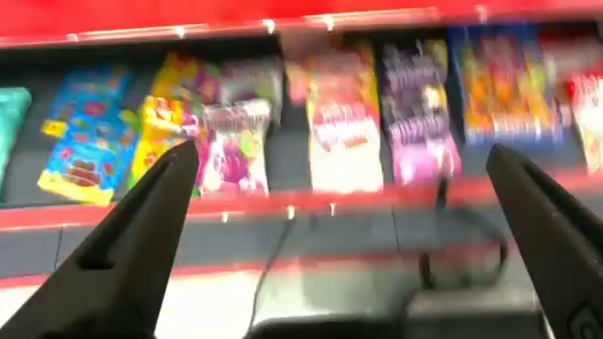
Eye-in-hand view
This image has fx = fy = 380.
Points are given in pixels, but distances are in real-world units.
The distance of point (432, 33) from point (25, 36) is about 0.60m.
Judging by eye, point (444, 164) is 0.58m from the camera.
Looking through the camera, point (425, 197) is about 0.60m away.
